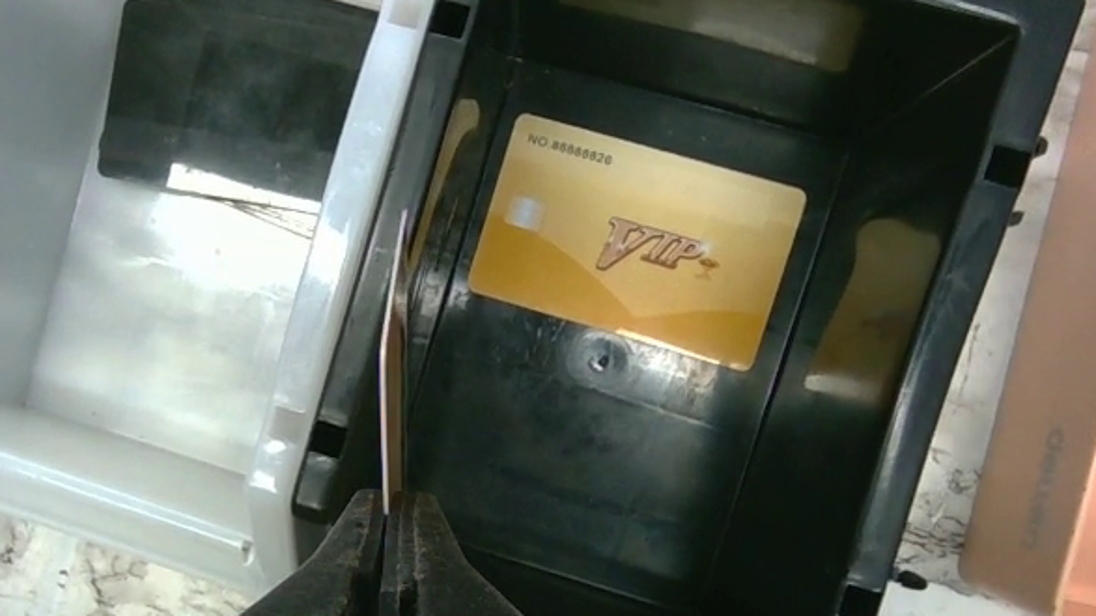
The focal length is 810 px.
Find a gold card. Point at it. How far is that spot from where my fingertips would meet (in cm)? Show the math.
Where the fingertips would meet: pixel (394, 506), depth ~ 14.9 cm
Gold card: pixel (637, 238), depth ~ 23.5 cm
Ahead = object depth - fingertip depth = 23.5 - 14.9 = 8.6 cm
Right of the fingertips ~ 6.7 cm
Down from the fingertips ~ -6.7 cm
Distance = sqrt(ahead**2 + right**2 + down**2) = sqrt(8.6**2 + 6.7**2 + (-6.7)**2) = 12.8 cm
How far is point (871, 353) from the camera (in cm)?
17.7
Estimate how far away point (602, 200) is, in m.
0.236
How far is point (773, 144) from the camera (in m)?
0.229
